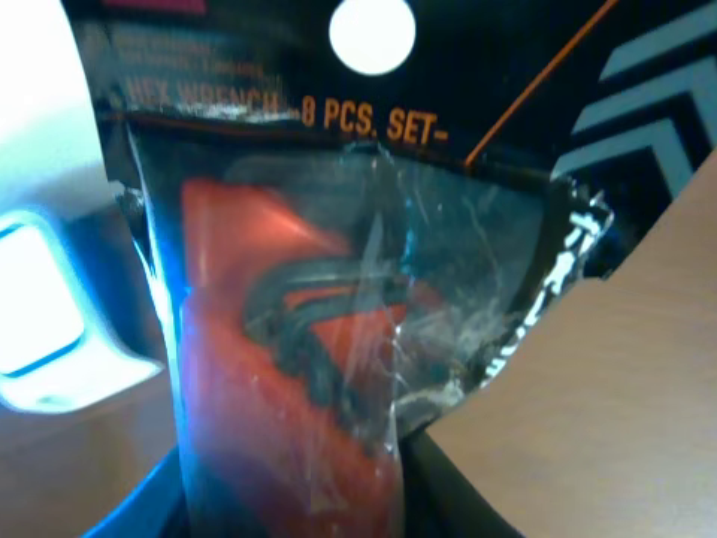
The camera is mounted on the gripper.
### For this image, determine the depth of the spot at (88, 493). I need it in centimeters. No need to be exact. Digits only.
33

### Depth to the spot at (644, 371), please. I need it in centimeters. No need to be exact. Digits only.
29

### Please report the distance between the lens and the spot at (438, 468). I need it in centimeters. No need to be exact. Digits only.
7

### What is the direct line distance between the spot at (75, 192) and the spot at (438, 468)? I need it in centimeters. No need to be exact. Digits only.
34

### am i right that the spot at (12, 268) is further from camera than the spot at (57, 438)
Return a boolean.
false

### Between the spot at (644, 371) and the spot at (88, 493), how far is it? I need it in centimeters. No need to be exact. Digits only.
37

